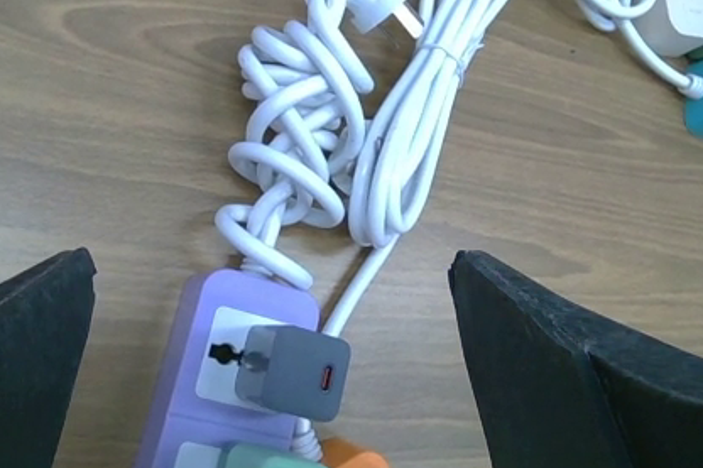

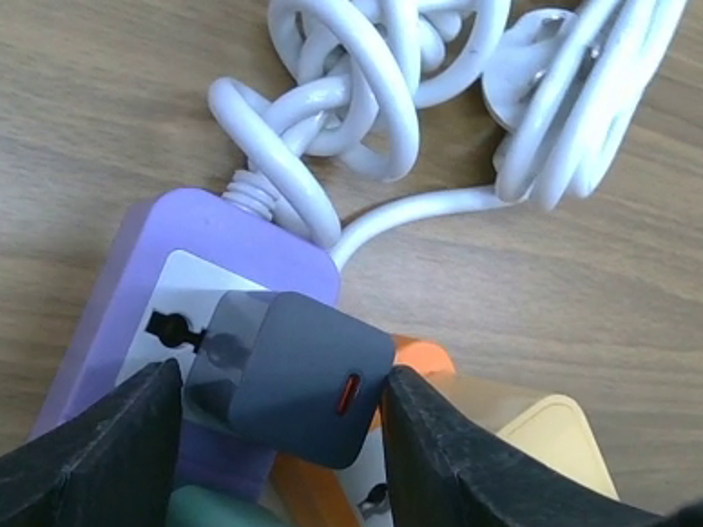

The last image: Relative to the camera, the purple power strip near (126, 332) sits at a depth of six inches.
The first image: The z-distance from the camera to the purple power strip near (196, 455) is nine inches.
